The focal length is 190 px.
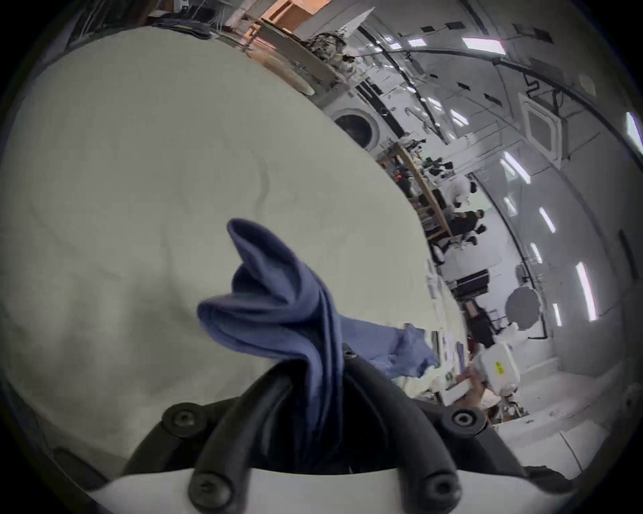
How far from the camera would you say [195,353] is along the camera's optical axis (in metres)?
0.146

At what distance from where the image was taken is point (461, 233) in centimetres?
321.9

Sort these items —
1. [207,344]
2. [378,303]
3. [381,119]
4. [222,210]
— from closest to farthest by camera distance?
[207,344]
[222,210]
[378,303]
[381,119]

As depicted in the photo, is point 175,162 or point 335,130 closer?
point 175,162

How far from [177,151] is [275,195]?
0.577ft

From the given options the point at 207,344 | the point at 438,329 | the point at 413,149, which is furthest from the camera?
the point at 413,149

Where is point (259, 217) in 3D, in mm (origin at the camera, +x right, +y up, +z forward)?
(-92, 59, 265)

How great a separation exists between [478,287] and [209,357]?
24.050ft

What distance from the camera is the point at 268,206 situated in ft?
0.937

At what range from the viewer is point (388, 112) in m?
1.107

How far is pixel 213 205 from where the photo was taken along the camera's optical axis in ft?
0.700

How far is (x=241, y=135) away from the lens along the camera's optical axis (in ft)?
0.952

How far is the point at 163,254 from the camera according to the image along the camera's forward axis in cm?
15.2

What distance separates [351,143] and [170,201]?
0.895 meters

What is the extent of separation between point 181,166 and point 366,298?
408 mm

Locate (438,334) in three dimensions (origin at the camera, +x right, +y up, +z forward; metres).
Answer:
(0.534, -0.354, 0.720)

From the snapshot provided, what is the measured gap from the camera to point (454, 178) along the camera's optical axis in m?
2.885

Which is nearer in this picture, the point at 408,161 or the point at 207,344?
the point at 207,344

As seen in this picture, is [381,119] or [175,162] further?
[381,119]

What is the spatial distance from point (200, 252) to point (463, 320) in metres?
3.724

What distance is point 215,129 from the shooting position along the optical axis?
0.247 metres

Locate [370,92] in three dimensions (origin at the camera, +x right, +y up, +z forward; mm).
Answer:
(343, 1170, 994)

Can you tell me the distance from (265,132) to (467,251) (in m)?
5.211
